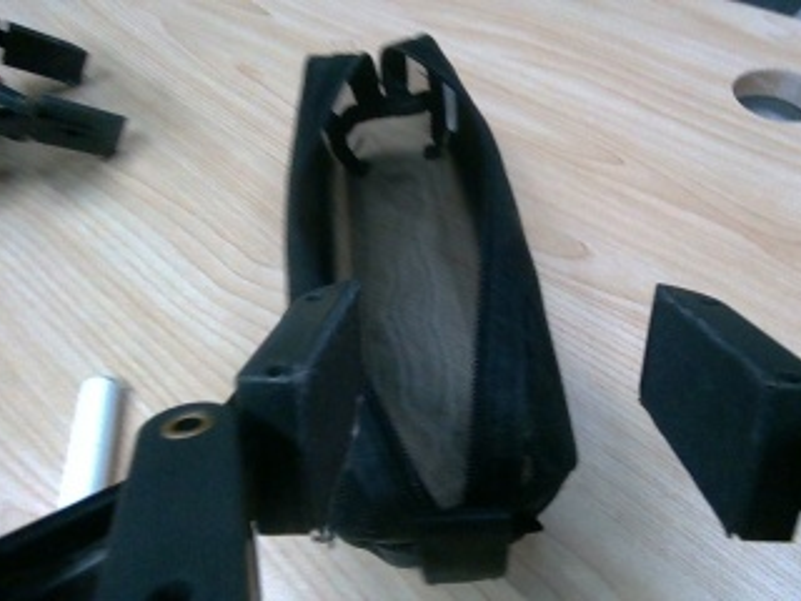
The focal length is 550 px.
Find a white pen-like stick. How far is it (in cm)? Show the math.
Position in the image: (91, 446)
Opposite edges: (71, 439), (113, 447)
Apparent size = √((113 − 71)² + (447 − 439)²) = 43 px
Real size ≈ 1.6 cm
Depth = focal length × real size ÷ apparent size = 550 × 1.6 ÷ 43 = 20.5 cm
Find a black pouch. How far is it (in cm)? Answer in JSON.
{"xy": [404, 221], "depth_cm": 26.0}
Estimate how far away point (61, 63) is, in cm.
33.3
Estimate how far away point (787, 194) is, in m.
0.261
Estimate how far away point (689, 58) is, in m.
0.332
